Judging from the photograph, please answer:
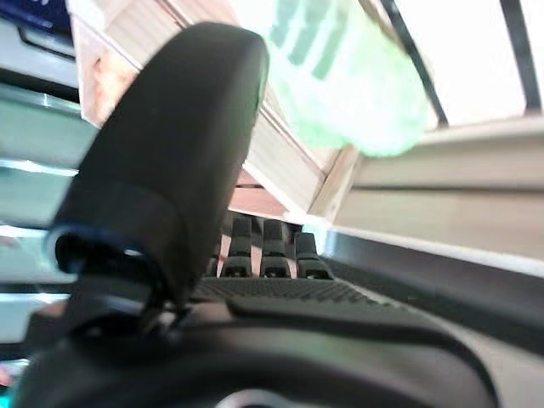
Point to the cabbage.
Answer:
(340,76)

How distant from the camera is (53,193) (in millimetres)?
1379
